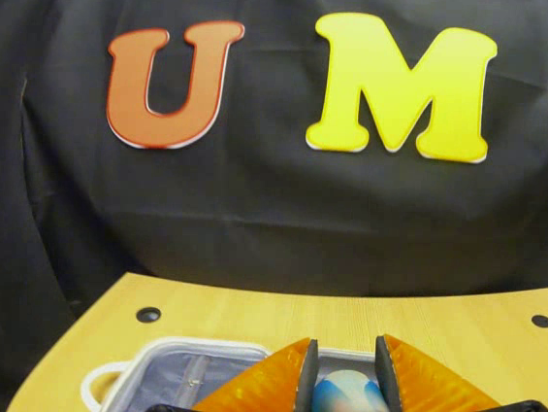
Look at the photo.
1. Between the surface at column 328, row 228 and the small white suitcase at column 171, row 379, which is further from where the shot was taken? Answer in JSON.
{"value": "surface at column 328, row 228"}
